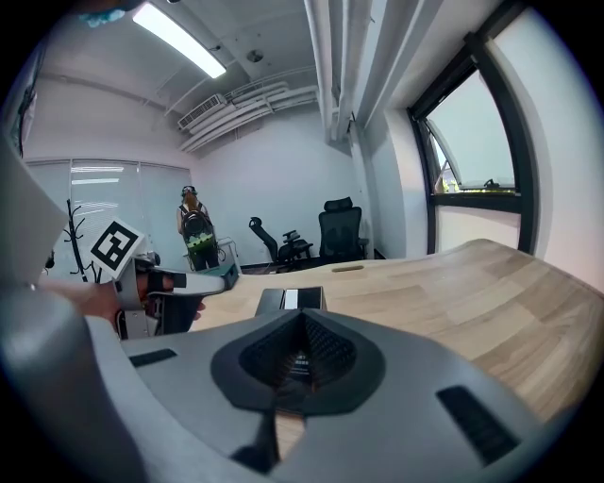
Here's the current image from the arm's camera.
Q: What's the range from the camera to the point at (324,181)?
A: 216 centimeters.
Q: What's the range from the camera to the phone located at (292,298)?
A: 24 centimeters.
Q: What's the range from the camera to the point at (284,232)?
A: 247 centimeters.
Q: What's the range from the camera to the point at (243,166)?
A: 233 centimeters.
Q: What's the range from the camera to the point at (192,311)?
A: 17 centimeters.
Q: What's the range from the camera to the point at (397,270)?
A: 40 centimeters.
